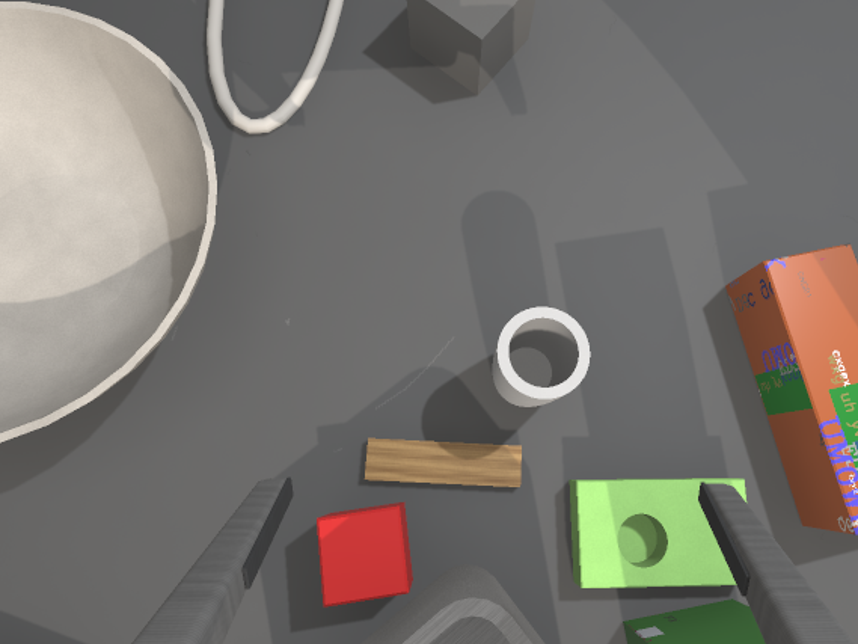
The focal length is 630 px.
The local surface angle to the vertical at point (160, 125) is 37 degrees.
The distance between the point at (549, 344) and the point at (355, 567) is 11.1cm.
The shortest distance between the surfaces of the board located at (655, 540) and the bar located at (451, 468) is 2.1cm.
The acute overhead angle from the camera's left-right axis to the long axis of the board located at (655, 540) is 1 degree.
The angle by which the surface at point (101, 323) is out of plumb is 80 degrees.
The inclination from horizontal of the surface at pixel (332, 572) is 0 degrees.
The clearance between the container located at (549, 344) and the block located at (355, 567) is 5.7cm.
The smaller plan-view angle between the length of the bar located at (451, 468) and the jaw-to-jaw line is 2 degrees.
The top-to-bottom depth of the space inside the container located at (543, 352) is 4.8cm.
